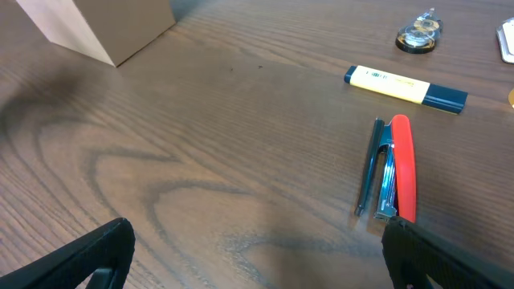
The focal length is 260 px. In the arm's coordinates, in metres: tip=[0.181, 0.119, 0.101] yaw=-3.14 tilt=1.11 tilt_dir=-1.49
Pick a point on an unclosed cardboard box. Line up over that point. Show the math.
Unclosed cardboard box: at (104, 28)
Where the gripper would land: below the picture
Error right in the picture ≈ -0.214 m
Error up in the picture ≈ 0.302 m
Picture right, in the arm's axes = (cos(yaw), sin(yaw)) = (cos(-3.14), sin(-3.14)) = (-1.000, -0.002)
Picture up, in the arm's axes = (-sin(yaw), cos(yaw)) = (0.002, -1.000)
Move = error right · picture right + error up · picture up = -0.214 · (-1.000, -0.002) + 0.302 · (0.002, -1.000) = (0.215, -0.302) m
Target = tip + move = (0.181, 0.119) + (0.215, -0.302) = (0.396, -0.183) m
Length of the move = √(0.215² + (-0.302)²) = 0.371 m
Lined up before moving (within 0.02 m)? 0.371 ≥ 0.02, so no
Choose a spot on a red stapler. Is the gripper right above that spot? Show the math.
Red stapler: at (391, 136)
Where the gripper would land: below the picture
Error right in the picture ≈ 0.105 m
Error up in the picture ≈ 0.115 m
Picture right, in the arm's axes = (cos(yaw), sin(yaw)) = (cos(-3.14), sin(-3.14)) = (-1.000, -0.002)
Picture up, in the arm's axes = (-sin(yaw), cos(yaw)) = (0.002, -1.000)
Move = error right · picture right + error up · picture up = 0.105 · (-1.000, -0.002) + 0.115 · (0.002, -1.000) = (-0.105, -0.115) m
Target = tip + move = (0.181, 0.119) + (-0.105, -0.115) = (0.076, 0.004) m
Length of the move = √((-0.105)² + (-0.115)²) = 0.156 m
Lined up (within 0.02 m)? 0.156 ≥ 0.02, so no
